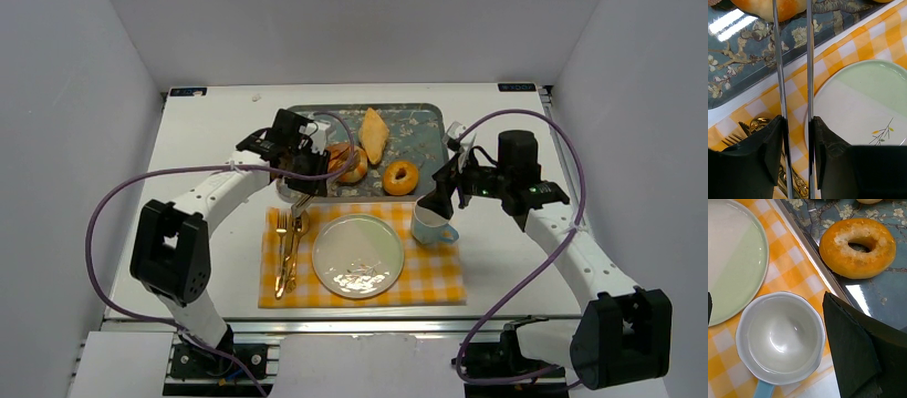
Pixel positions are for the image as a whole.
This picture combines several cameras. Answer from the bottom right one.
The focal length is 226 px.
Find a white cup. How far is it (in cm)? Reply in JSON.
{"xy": [780, 338], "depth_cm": 23.7}
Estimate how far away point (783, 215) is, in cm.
35.3
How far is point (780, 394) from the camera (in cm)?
28.2
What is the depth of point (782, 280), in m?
0.323
